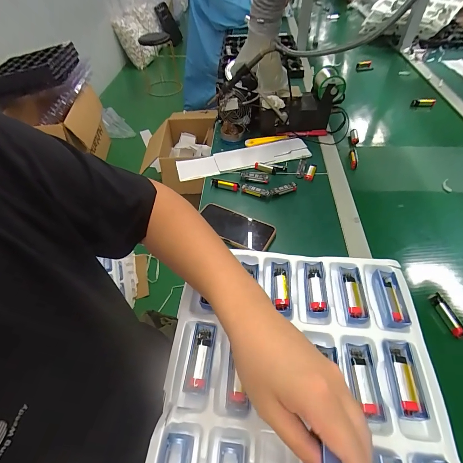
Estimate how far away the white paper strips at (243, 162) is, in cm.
71.2
